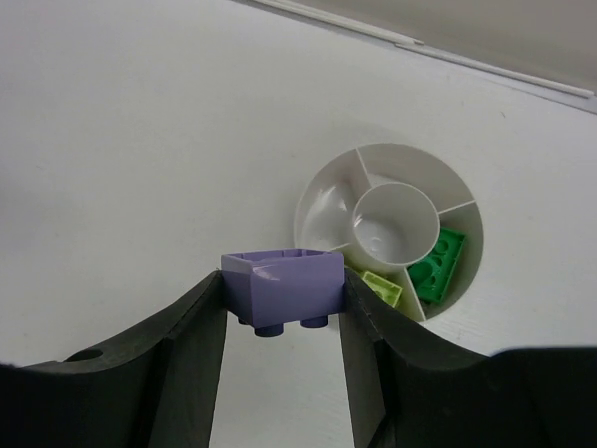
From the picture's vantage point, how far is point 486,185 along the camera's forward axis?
16.29 inches

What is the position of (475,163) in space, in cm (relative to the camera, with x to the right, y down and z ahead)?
(18.9, -6.4, 42.0)

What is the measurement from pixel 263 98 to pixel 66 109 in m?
0.229

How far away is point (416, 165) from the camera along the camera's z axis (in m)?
0.336

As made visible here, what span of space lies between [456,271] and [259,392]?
210 millimetres

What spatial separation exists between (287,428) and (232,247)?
180 millimetres

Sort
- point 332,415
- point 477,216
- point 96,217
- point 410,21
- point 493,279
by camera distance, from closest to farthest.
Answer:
point 477,216 → point 332,415 → point 493,279 → point 96,217 → point 410,21

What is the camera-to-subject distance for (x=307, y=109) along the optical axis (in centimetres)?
44.3

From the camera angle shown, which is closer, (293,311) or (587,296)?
(293,311)

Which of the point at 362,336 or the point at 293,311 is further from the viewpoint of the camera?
the point at 293,311

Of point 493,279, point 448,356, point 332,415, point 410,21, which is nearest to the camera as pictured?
point 448,356

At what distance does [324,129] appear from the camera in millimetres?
436

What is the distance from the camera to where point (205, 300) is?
0.363ft

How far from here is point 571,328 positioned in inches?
14.77

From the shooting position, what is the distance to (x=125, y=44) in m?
0.474

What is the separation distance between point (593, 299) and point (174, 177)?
17.42 inches

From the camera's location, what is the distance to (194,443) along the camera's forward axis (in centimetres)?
9.7

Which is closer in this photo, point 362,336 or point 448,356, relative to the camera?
point 448,356

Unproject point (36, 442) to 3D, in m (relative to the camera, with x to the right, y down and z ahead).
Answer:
(-0.030, 0.025, 0.045)

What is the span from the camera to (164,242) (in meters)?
0.409

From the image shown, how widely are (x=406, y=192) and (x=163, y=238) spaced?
252mm

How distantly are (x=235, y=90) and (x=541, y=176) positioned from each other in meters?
0.347

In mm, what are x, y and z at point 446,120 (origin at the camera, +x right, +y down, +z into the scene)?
(163, -114, 434)
